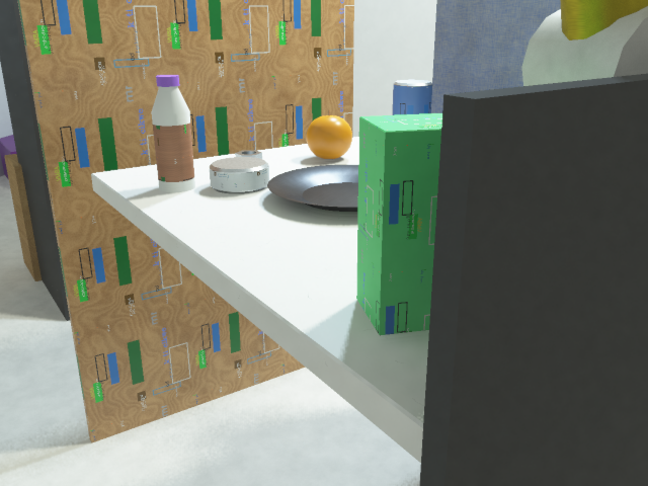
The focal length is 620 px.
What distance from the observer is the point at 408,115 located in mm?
493

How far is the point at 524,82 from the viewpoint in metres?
0.549

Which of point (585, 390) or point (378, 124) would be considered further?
point (378, 124)

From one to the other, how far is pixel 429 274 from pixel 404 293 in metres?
0.024

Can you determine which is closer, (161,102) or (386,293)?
(386,293)

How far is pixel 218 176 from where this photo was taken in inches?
33.86

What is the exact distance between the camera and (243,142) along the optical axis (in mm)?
1469

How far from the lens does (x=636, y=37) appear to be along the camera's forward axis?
1.448 ft

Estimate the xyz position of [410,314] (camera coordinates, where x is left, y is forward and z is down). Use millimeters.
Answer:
(-67, 486, 56)

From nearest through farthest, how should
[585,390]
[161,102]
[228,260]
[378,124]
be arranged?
[585,390]
[378,124]
[228,260]
[161,102]

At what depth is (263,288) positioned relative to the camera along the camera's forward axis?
572 millimetres

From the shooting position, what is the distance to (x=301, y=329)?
497 millimetres

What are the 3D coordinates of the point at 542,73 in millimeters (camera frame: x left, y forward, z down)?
(-182, 522, -142)

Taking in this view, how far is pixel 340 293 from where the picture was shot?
56.1 centimetres

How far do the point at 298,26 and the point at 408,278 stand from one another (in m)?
1.129

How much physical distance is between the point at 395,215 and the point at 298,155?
659mm

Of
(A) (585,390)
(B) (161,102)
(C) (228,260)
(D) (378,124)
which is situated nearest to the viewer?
(A) (585,390)

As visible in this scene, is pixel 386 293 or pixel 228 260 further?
pixel 228 260

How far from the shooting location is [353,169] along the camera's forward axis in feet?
3.048

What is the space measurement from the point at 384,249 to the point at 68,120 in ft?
3.234

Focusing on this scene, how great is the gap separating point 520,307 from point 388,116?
0.665ft

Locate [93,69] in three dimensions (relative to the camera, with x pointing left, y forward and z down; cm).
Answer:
(45.8, 123.8, -34.5)

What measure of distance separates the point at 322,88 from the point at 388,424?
4.075 ft
